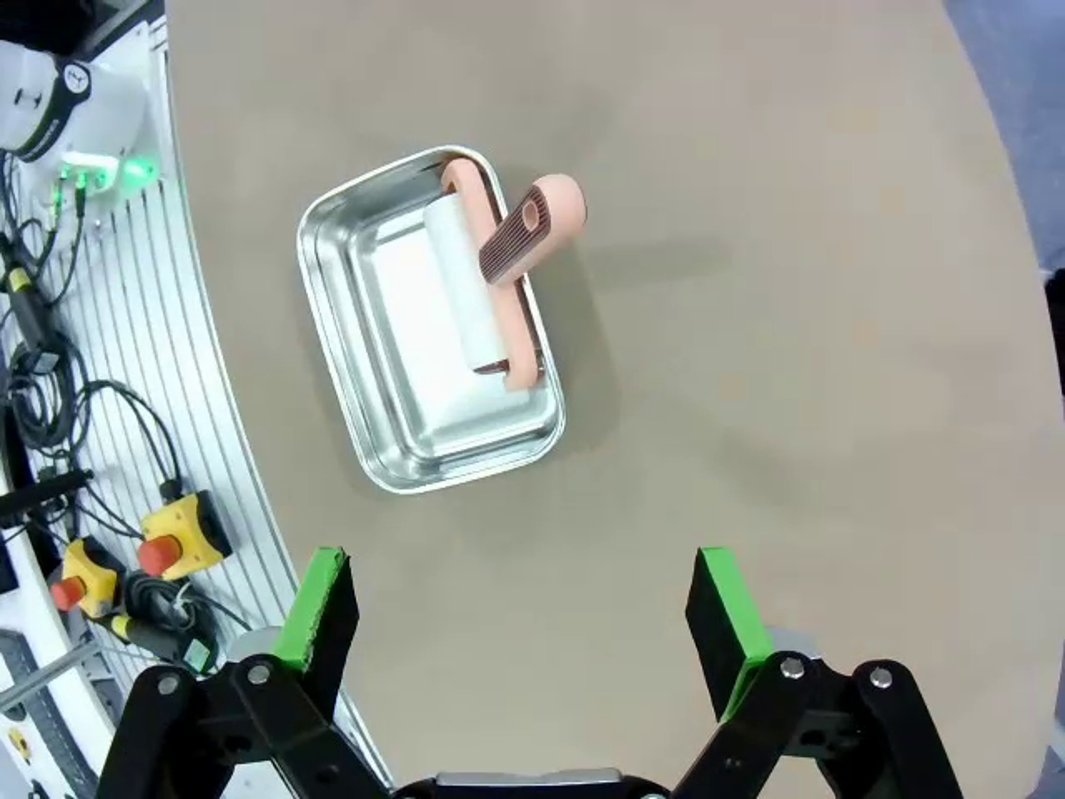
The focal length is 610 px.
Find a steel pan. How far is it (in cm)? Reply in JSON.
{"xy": [388, 325], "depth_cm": 38.7}
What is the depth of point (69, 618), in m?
0.665
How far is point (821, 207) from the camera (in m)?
0.336
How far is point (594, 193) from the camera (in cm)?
35.8
